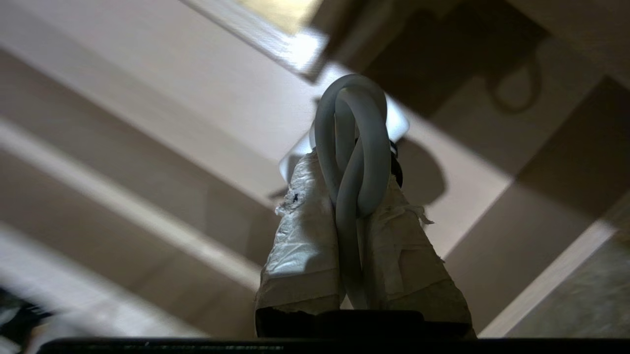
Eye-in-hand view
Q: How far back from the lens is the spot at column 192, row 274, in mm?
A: Looks like 267 mm.
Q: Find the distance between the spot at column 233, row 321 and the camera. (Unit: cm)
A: The camera is 25.3 cm from the spot at column 233, row 321.
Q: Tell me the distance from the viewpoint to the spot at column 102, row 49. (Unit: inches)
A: It's about 13.8 in away.
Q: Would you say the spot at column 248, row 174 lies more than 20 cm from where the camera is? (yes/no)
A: Yes.
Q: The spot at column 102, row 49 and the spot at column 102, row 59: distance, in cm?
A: About 1.0 cm apart.
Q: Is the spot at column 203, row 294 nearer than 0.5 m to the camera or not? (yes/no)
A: Yes.
